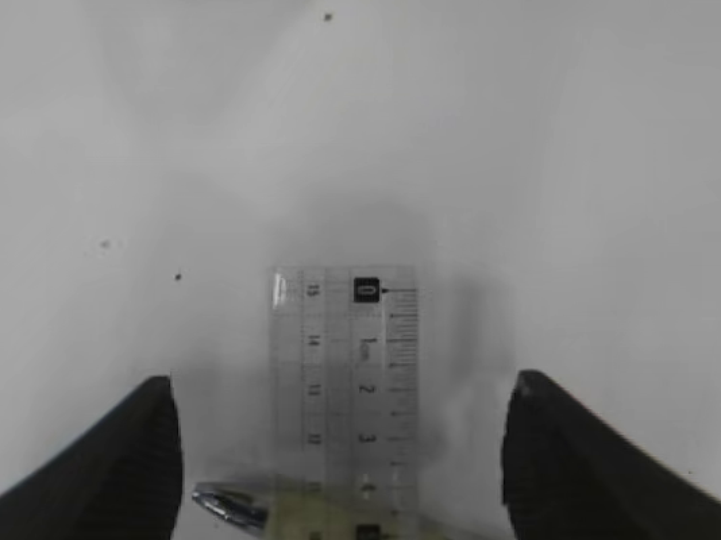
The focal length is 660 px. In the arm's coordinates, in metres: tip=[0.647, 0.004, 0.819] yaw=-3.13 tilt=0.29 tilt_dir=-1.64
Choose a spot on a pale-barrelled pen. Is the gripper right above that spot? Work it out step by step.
Pale-barrelled pen: at (330, 536)
Spot straight below the gripper: (334, 356)
Error right in the picture ≈ -0.001 m
Error up in the picture ≈ -0.035 m
Picture right, in the arm's axes = (cos(yaw), sin(yaw)) = (cos(-3.13), sin(-3.13)) = (-1.000, -0.012)
Picture up, in the arm's axes = (-sin(yaw), cos(yaw)) = (0.012, -1.000)
Move = error right * picture right + error up * picture up = -0.001 * (-1.000, -0.012) + (-0.035) * (0.012, -1.000) = (0.001, 0.035) m
Target = tip + move = (0.647, 0.004) + (0.001, 0.035) = (0.648, 0.039) m
Distance to move = sqrt(0.001^2 + 0.035^2) = 0.035 m
Lined up (within 0.02 m)? 0.035 >= 0.02, so no
